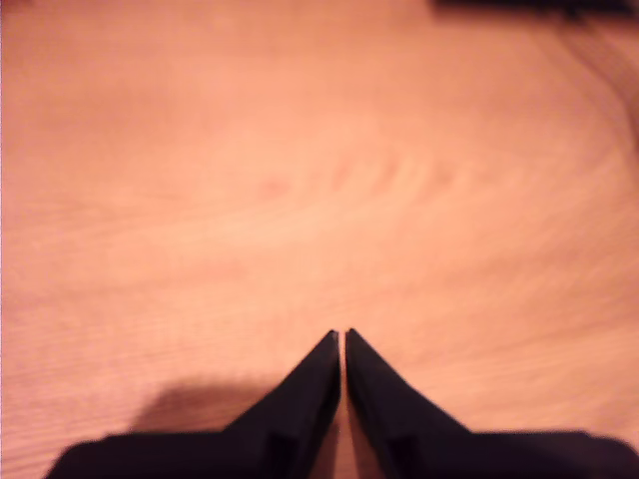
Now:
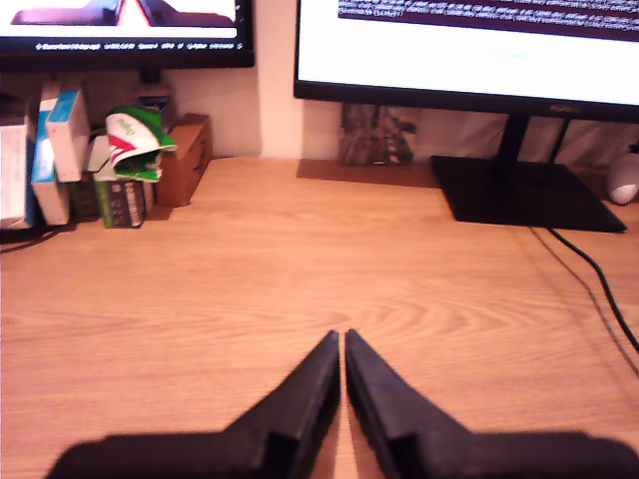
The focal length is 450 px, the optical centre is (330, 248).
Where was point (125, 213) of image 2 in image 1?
out of view
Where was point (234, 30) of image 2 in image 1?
out of view
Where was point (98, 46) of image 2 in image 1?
out of view
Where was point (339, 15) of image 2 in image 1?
out of view
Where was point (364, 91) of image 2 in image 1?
out of view
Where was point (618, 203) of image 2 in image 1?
out of view
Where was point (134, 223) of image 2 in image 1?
out of view
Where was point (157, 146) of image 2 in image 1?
out of view
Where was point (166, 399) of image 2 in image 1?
[15, 354]
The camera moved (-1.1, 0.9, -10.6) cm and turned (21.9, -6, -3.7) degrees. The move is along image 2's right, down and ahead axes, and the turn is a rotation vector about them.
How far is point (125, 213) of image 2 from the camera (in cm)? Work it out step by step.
In image 1: out of view, so can't triangulate
Depth ~ 40.9 cm
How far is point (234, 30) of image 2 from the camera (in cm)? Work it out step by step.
In image 1: out of view, so can't triangulate
Depth ~ 45.6 cm
